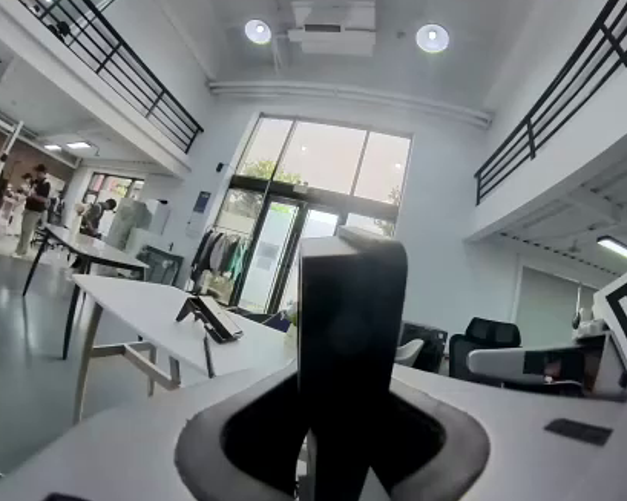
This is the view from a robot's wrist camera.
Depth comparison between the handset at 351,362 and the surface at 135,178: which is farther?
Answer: the surface at 135,178
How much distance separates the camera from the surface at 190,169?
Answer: 469 cm
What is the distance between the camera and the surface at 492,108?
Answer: 324 cm
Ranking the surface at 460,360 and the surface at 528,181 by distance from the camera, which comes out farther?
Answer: the surface at 528,181
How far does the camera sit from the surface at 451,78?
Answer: 345 cm
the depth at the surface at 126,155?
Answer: 433 cm
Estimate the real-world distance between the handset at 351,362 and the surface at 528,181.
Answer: 305 cm
